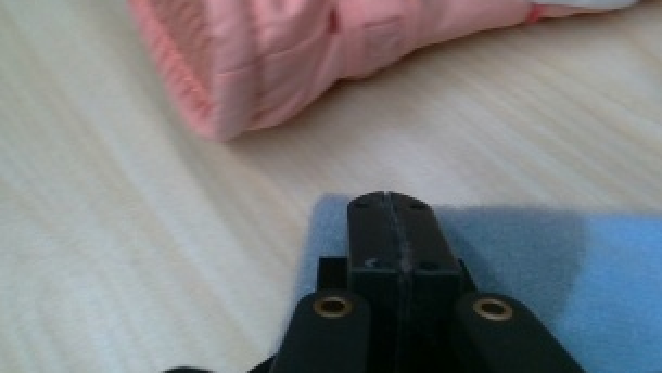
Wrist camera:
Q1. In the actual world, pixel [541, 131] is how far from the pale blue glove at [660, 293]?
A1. About 0.051 meters.

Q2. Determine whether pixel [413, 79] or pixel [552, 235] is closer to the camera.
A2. Pixel [552, 235].

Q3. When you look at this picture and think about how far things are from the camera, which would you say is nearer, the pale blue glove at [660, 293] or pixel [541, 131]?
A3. The pale blue glove at [660, 293].

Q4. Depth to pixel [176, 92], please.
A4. About 0.133 meters.

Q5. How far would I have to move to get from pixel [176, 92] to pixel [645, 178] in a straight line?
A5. About 0.130 meters.

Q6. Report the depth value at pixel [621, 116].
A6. About 0.133 meters.

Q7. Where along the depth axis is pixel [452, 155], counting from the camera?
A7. About 0.133 meters.

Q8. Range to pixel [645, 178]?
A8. About 0.125 meters.

